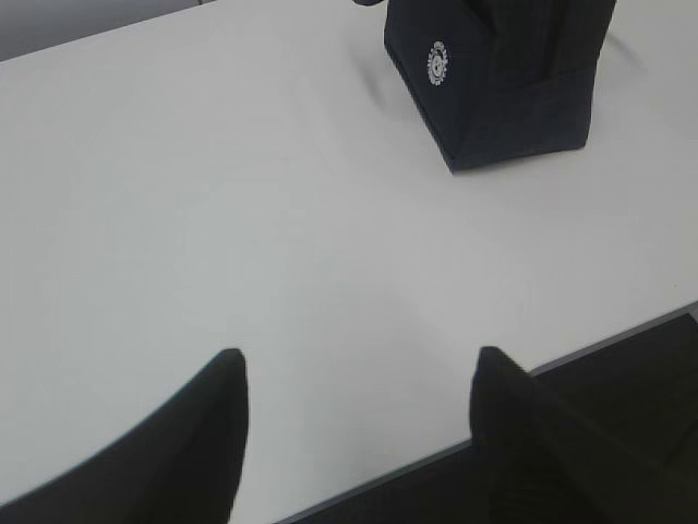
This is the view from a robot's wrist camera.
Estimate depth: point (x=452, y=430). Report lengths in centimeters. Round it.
33 cm.
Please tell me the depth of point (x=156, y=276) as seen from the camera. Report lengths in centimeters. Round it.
42 cm.
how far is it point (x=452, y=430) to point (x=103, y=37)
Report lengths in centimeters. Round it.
57 cm.
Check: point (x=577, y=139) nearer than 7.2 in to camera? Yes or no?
No.
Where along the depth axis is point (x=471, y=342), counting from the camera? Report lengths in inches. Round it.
14 in.
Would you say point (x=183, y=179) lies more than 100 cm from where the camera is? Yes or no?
No.
